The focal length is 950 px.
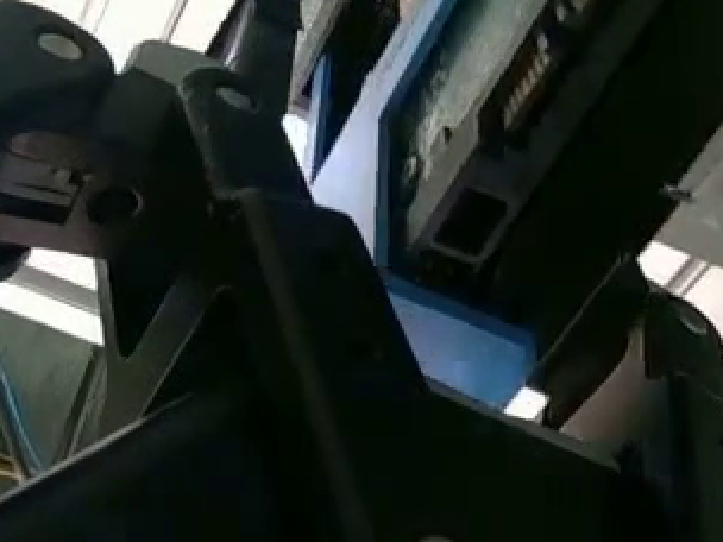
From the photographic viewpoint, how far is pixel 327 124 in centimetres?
18.1

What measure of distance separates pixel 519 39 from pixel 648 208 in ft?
0.08

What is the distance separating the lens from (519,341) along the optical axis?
108mm

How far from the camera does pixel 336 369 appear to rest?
78mm

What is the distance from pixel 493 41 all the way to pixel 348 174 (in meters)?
0.04

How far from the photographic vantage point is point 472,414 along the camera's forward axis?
91 mm

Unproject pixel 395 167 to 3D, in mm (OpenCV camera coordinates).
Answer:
(4, -13, 119)

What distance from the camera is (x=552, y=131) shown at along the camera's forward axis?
100mm

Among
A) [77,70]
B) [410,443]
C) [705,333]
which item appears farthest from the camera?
[705,333]

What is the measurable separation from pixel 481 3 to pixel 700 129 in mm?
32

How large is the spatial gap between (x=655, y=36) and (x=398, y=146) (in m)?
0.04

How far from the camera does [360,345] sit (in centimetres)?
8.2

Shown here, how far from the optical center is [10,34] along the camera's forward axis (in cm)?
9.7

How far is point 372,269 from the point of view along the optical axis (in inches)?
3.60

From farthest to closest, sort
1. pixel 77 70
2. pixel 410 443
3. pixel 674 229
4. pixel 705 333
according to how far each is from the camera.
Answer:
1. pixel 674 229
2. pixel 705 333
3. pixel 77 70
4. pixel 410 443

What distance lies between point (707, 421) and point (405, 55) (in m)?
0.06

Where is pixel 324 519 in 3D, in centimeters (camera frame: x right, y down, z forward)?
(-0.3, 1.8, 6.9)

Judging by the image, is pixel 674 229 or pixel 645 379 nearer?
pixel 645 379

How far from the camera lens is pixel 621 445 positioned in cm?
10.3

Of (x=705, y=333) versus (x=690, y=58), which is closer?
(x=690, y=58)

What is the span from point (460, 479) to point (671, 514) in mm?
23

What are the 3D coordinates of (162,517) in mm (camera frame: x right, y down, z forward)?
(-14, 17, 69)
